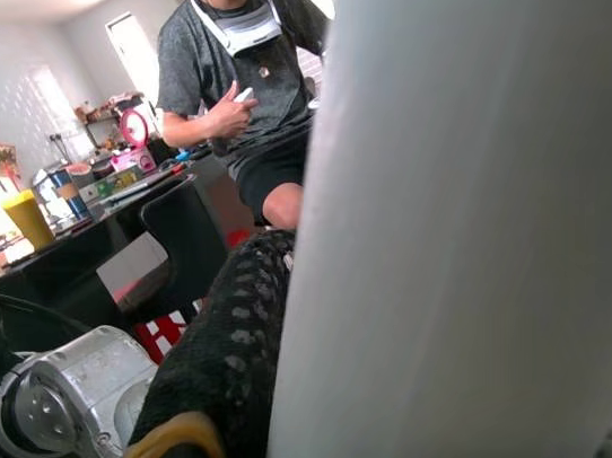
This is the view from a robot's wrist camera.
Need depth of the person at pixel (242, 67) from the camera. Give it in millimeters. No need to be exact. Tell me briefly.
Estimated at 1060mm.
